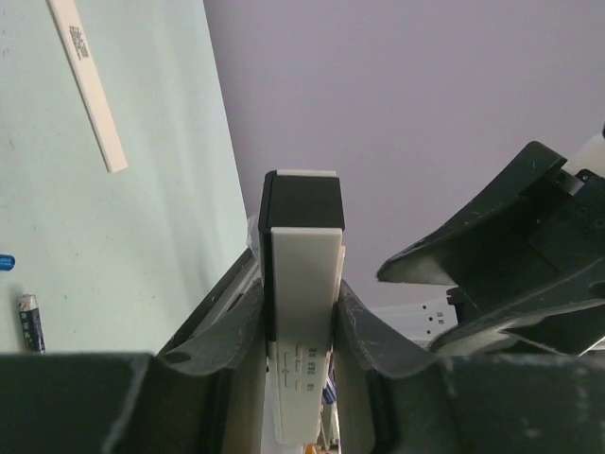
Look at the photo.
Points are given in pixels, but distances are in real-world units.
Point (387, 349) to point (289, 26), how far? 77.4 centimetres
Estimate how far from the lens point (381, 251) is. 82.7 centimetres
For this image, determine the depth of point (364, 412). 6.5 centimetres
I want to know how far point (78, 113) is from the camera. 31.5 centimetres
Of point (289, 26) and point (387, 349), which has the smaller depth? point (387, 349)
